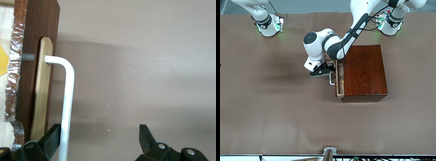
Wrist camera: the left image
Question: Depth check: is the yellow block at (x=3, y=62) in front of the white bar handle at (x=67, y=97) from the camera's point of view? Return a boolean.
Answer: false

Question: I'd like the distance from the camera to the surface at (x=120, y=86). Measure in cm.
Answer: Somewhere near 28.6 centimeters.

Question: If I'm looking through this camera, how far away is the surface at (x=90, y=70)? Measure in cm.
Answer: That's 28.6 centimeters.

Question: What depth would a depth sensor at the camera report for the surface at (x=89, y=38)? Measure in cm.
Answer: Approximately 29.0 centimeters.

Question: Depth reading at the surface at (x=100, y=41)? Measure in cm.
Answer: It's 29.0 centimeters away.

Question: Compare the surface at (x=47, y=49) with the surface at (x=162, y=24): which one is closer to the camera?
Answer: That would be the surface at (x=47, y=49).

